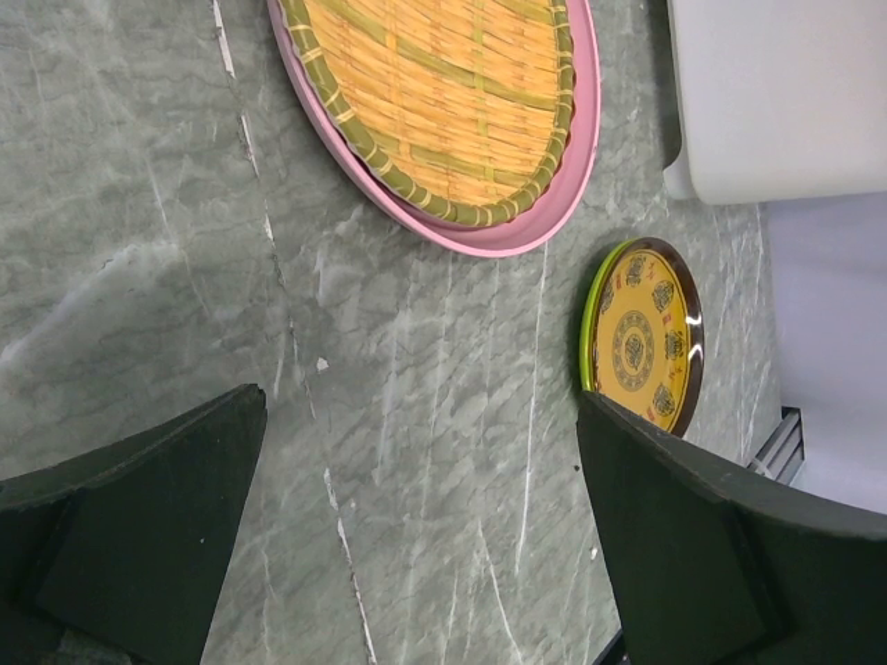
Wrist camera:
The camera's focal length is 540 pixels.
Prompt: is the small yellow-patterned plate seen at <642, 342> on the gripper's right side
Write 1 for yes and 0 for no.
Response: 1

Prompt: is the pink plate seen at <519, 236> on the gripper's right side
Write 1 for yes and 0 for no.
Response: 1

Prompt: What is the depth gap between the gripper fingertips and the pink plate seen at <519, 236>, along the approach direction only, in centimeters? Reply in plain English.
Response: Looks like 12.3 cm.

